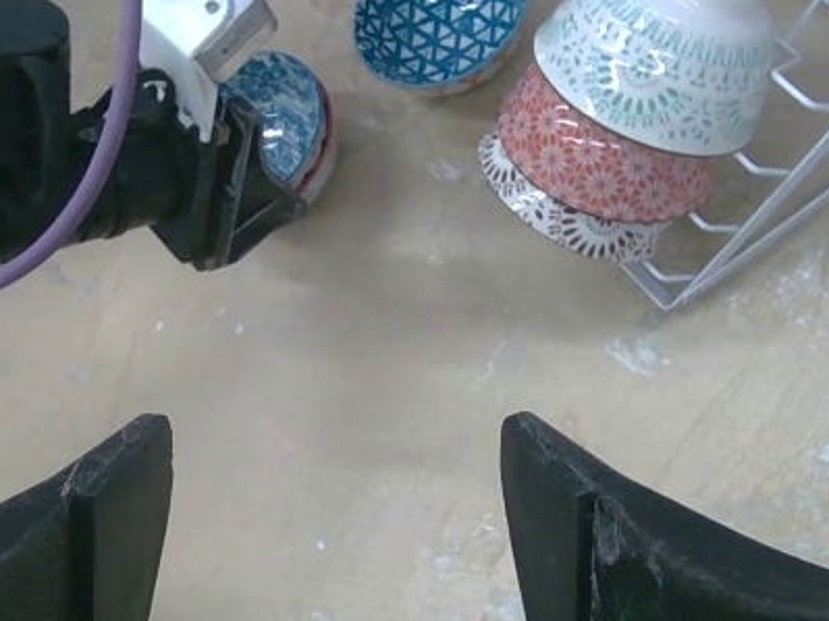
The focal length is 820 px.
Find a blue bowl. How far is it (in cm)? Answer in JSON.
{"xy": [439, 13], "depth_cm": 55.8}
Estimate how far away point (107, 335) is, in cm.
63.7
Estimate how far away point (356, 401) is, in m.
0.535
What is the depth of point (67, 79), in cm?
33.8
